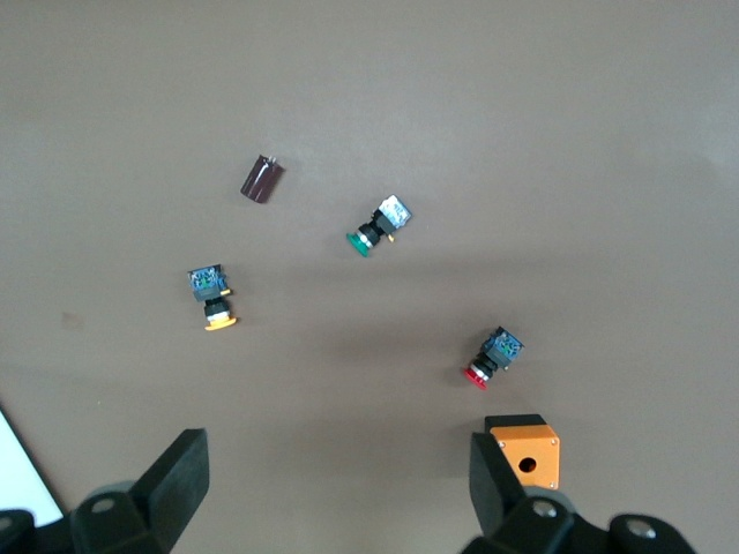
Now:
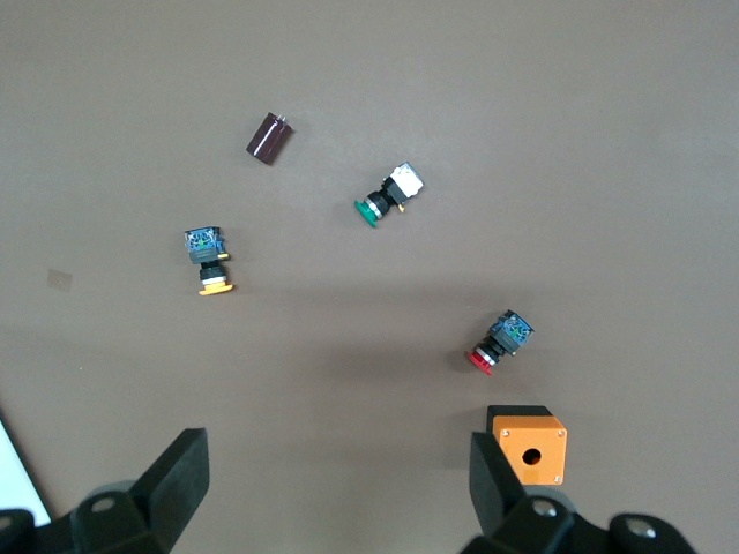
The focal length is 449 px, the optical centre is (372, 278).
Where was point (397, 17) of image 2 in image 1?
[377, 56]
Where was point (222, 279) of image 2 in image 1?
[226, 314]
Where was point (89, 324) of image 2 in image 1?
[103, 362]
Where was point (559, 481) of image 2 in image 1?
[554, 487]
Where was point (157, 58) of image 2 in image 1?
[150, 108]
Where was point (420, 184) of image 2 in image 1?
[408, 214]
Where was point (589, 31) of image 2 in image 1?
[562, 58]
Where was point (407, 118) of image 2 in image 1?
[391, 151]
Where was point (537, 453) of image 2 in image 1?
[532, 461]
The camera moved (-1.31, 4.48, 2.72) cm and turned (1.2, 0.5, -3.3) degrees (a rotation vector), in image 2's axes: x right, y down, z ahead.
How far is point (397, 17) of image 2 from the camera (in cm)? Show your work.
Match in image 1: (377, 56)
Lens distortion: small
Corrected for the turn = (377, 56) rotated by (-1.2, -0.5, 3.3) degrees = (385, 68)
Shift in y = 68 - 17 = 51 px
Pixels from centre = 68 - 278 = -210 px
Depth = (focal length * move down - pixels from centre * move ahead) / shift = (449 * 4.48 - (-210) * 2.72) / 51 = (2011.52 - (-571.2)) / 51 = 2582.72 / 51 = 50.6 cm
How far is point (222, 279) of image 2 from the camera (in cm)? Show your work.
Match in image 1: (226, 314)
Lens distortion: small
Corrected for the turn = (226, 314) rotated by (-1.2, -0.5, 3.3) degrees = (219, 315)
Shift in y = 315 - 279 = 36 px
Pixels from centre = 315 - 278 = 37 px
Depth = (focal length * move down - pixels from centre * move ahead) / shift = (449 * 4.48 - 37 * 2.72) / 36 = (2011.52 - 100.64) / 36 = 1910.88 / 36 = 53.1 cm
